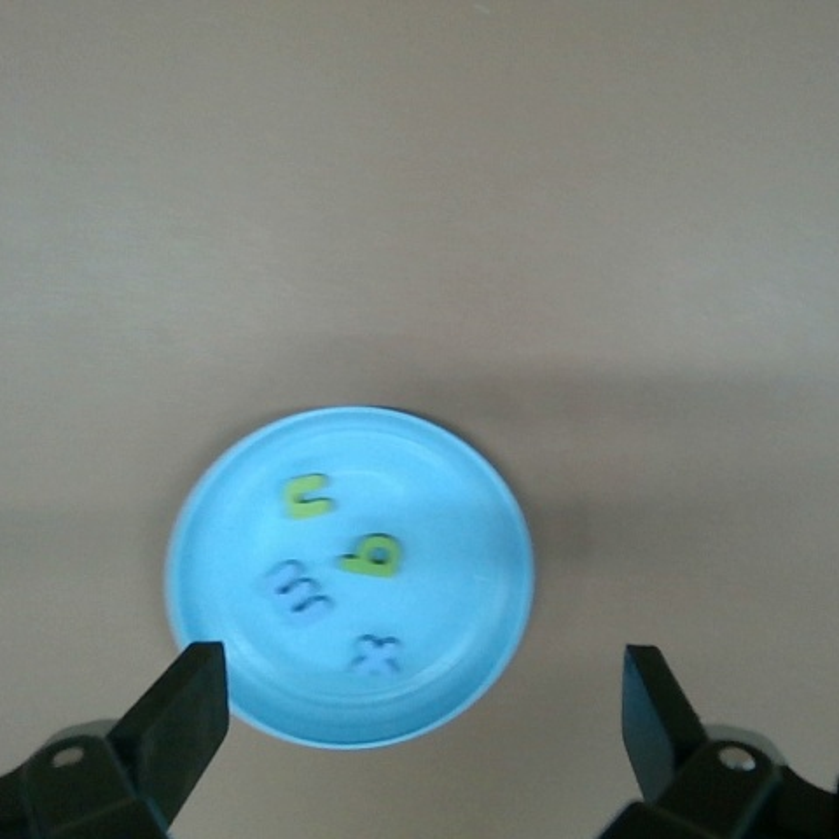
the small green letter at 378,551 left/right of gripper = left
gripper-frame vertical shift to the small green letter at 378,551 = down 0.031 metres
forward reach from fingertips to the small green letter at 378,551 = 0.232 metres
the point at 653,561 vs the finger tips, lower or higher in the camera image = higher
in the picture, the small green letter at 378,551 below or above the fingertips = above
